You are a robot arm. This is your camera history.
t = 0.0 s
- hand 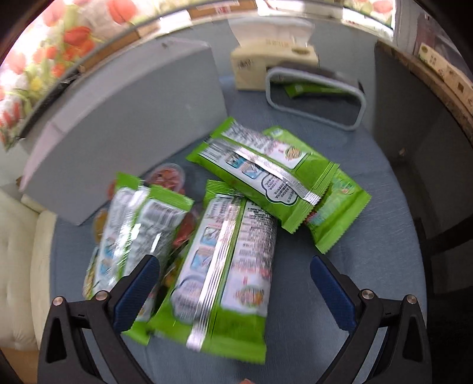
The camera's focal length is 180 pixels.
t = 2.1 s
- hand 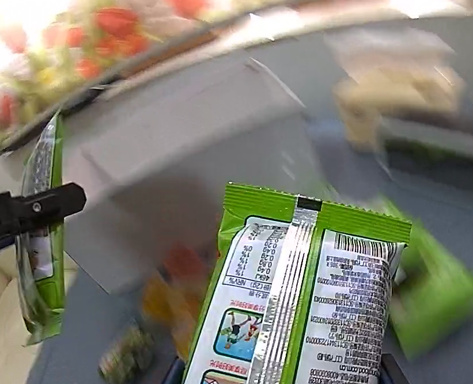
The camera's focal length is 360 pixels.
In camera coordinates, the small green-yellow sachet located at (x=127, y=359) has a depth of 28.8 centimetres.
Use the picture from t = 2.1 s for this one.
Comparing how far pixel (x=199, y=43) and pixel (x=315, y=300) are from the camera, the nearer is pixel (x=315, y=300).
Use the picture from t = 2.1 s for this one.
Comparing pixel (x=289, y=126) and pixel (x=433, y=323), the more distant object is pixel (x=289, y=126).
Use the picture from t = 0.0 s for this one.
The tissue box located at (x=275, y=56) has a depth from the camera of 19.6 centimetres.
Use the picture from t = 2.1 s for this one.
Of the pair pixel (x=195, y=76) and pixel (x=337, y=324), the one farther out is pixel (x=195, y=76).
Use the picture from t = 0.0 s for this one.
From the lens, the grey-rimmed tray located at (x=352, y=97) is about 15.8 centimetres away.
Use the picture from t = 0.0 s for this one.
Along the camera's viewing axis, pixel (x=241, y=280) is 11.5 centimetres out.
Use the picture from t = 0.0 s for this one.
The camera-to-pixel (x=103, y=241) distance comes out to 13.0 centimetres.
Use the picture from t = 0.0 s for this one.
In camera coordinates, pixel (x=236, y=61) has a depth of 21.9 centimetres.
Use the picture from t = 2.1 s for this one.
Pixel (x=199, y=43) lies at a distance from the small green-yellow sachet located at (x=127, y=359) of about 57.8 centimetres.
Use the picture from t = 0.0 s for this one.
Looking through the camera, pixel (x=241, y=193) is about 16.6 centimetres away.
